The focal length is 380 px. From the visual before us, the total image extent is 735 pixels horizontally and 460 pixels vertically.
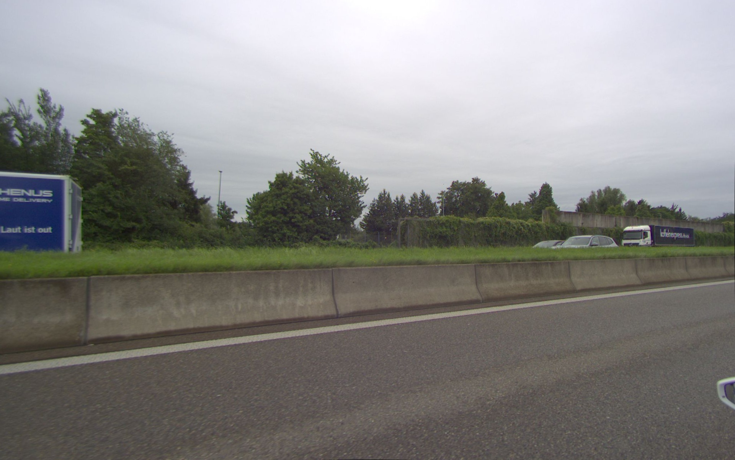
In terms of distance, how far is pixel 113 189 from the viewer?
12.1 m

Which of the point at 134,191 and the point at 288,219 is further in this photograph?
the point at 288,219

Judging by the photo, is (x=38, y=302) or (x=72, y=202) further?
(x=72, y=202)

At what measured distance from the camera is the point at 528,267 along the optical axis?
9429 mm

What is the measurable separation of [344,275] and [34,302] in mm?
4267

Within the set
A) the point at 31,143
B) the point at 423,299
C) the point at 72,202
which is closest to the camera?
the point at 423,299

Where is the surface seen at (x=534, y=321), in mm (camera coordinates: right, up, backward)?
(2751, -1432, -6316)

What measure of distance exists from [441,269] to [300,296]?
315cm

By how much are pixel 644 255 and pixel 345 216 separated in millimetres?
32079

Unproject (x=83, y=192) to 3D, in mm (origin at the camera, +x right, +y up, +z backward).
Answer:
(-8879, 1198, -11679)

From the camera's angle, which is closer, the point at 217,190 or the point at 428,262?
the point at 428,262

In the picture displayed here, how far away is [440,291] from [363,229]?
5782cm

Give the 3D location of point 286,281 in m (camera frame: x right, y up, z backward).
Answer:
(-1.40, -0.78, -6.26)

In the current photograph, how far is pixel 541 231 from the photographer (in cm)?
5496

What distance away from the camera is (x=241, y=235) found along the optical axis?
35.3 m

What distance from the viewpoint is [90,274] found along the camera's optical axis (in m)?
4.96

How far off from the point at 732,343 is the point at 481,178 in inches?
2810

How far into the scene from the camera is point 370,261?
7338 millimetres

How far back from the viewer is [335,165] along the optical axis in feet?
137

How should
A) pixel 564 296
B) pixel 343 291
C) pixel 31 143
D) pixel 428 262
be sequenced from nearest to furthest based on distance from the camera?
pixel 343 291, pixel 428 262, pixel 564 296, pixel 31 143

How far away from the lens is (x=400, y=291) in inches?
291

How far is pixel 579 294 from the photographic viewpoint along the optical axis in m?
9.28

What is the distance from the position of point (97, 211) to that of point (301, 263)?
9144mm
